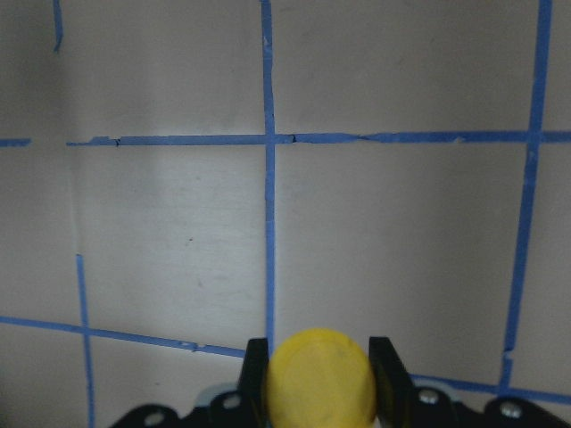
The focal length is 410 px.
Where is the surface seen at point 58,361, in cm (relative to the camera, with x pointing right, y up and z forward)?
(-30.5, -19.7, 55.2)

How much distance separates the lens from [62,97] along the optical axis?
0.475 m

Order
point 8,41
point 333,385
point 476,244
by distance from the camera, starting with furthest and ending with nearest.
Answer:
point 8,41 > point 476,244 > point 333,385

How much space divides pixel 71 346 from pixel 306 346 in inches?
19.53

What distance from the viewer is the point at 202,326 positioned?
1.577 ft

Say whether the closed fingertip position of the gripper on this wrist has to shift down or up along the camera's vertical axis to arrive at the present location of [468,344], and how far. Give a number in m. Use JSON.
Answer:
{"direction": "down", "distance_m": 0.070}

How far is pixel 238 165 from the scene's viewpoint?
433 mm

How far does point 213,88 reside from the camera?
1.395ft

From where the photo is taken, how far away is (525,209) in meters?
0.368

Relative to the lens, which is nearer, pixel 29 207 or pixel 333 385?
pixel 333 385

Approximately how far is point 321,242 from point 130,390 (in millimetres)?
323

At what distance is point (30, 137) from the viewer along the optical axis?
1.633 feet

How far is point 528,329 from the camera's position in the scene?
1.266ft

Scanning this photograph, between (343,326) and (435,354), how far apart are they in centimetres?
9.4

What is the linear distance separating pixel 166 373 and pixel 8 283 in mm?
250

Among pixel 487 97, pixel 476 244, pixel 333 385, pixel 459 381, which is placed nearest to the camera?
pixel 333 385

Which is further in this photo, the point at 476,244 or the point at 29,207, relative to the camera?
the point at 29,207

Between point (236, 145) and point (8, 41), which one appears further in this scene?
point (8, 41)

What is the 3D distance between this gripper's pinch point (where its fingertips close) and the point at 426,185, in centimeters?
26.9

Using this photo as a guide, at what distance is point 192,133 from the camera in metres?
0.441

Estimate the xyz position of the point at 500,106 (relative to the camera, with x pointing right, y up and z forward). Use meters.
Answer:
(0.184, 0.093, 0.359)

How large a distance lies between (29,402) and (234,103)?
1.683 ft

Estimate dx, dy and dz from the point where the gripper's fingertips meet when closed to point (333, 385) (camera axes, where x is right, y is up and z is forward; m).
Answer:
(0.004, -0.003, -0.015)

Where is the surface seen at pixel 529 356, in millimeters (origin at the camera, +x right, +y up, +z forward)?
(228, -134, 390)

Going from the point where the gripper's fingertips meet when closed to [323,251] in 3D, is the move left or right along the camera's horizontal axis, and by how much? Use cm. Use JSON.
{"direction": "right", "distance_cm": 2.5}

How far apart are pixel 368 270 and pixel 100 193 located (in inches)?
12.51

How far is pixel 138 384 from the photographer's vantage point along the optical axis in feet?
1.711
